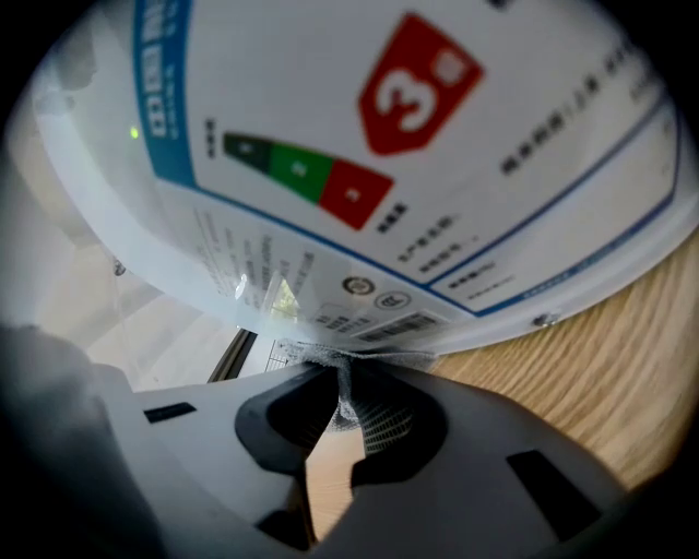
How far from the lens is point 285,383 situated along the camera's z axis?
0.07 m

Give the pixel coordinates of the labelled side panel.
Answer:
(415,164)

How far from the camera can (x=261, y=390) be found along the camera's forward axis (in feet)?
0.19

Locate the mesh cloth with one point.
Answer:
(344, 384)

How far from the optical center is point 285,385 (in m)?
0.07

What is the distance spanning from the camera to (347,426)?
105 mm

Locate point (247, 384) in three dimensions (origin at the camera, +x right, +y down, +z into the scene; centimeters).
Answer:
(-4.6, 4.9, 6.0)

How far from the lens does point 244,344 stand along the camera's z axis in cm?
56.6

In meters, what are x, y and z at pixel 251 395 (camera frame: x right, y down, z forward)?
(-0.039, 0.048, 0.053)

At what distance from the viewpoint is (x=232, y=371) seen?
1.444 ft

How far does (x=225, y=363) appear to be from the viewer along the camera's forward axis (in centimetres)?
45.0

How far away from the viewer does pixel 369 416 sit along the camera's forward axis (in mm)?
79
